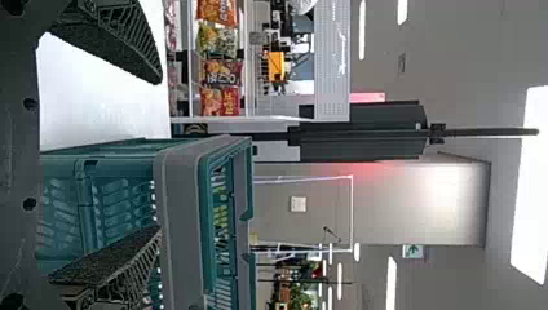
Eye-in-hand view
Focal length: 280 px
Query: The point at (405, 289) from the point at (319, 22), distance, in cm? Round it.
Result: 383 cm
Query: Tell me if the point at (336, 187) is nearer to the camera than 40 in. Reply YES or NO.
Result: NO
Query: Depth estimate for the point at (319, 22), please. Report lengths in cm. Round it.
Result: 151 cm
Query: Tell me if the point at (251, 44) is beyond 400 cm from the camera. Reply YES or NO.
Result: NO
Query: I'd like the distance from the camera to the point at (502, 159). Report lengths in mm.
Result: 2121 mm
